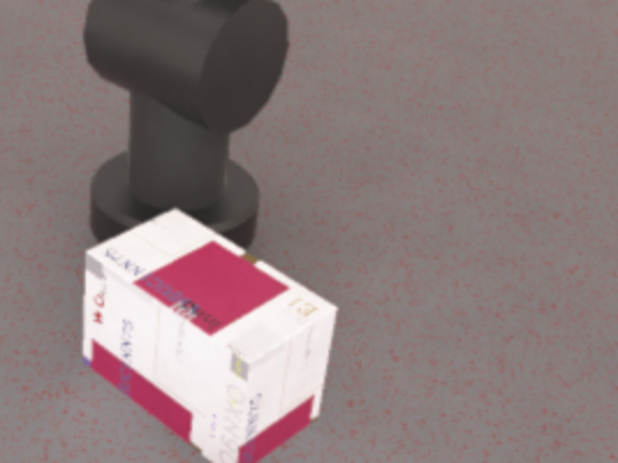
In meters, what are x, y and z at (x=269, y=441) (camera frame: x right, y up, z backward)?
(-0.021, -0.110, -0.594)

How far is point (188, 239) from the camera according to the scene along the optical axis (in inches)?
24.31

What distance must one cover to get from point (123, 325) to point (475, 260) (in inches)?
11.15

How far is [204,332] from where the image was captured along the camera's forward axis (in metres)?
0.55

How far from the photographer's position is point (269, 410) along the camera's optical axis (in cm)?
57.8

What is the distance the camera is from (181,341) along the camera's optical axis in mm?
569

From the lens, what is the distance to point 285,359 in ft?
1.86

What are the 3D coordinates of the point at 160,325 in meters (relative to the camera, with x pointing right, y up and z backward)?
(-0.077, -0.048, -0.576)

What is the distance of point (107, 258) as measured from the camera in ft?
1.95

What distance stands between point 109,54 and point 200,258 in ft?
0.51

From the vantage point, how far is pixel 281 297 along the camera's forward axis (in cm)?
58.5

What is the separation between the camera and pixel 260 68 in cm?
68.5

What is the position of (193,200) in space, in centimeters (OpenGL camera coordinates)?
(-7.5, 2.0, -72.1)

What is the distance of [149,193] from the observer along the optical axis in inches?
28.28
